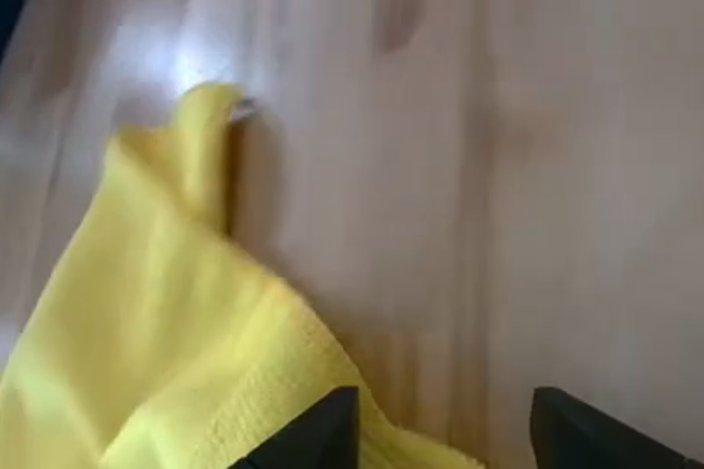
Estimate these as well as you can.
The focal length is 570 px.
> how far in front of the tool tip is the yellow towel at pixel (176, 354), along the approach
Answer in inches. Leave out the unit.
2.9
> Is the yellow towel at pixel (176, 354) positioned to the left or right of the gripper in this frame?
left
